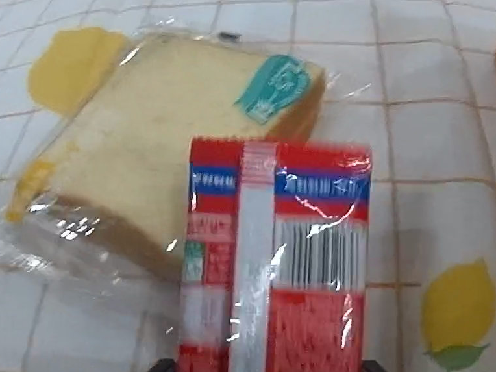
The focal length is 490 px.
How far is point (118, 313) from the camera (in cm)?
17.1
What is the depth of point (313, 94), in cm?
18.5
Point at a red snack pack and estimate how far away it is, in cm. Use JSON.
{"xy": [274, 264], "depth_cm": 12.2}
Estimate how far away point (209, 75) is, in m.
0.187
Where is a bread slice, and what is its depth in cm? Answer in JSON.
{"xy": [115, 164], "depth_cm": 16.6}
